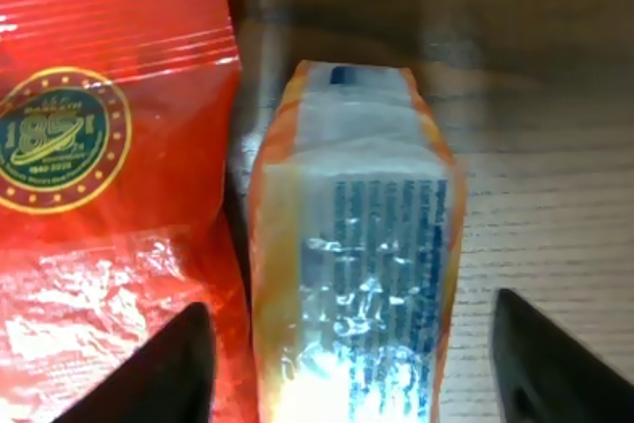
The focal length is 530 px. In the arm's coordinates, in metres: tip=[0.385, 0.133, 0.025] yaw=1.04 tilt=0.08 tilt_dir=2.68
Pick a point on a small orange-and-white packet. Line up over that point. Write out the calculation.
Small orange-and-white packet: pixel (354, 268)
Where the gripper would land: (339, 343)
Error right in the image: about 0.002 m
Error up in the image: about 0.027 m
Image right, in the arm's axes = (cos(yaw), sin(yaw)) = (cos(1.04), sin(1.04)) = (0.506, 0.862)
Image up, in the arm's axes = (-sin(yaw), cos(yaw)) = (-0.862, 0.506)
Move = error right * image right + error up * image up = 0.002 * (0.506, 0.862) + 0.027 * (-0.862, 0.506) = (-0.022, 0.015) m
Target = tip + move = (0.385, 0.133) + (-0.022, 0.015) = (0.363, 0.148) m
Length of the move = sqrt((-0.022)^2 + 0.015^2) = 0.027 m
Lined up to begin with (within 0.02 m)? 0.027 >= 0.02, so no
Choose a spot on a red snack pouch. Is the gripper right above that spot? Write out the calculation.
Red snack pouch: pixel (8, 188)
Where the gripper would land: (339, 343)
Error right in the image: about -0.060 m
Error up in the image: about 0.026 m
Image right, in the arm's axes = (cos(yaw), sin(yaw)) = (cos(1.04), sin(1.04)) = (0.506, 0.862)
Image up, in the arm's axes = (-sin(yaw), cos(yaw)) = (-0.862, 0.506)
Move = error right * image right + error up * image up = -0.060 * (0.506, 0.862) + 0.026 * (-0.862, 0.506) = (-0.053, -0.039) m
Target = tip + move = (0.385, 0.133) + (-0.053, -0.039) = (0.332, 0.094) m
Length of the move = sqrt((-0.053)^2 + (-0.039)^2) = 0.066 m
Lined up (within 0.02 m)? 0.066 >= 0.02, so no
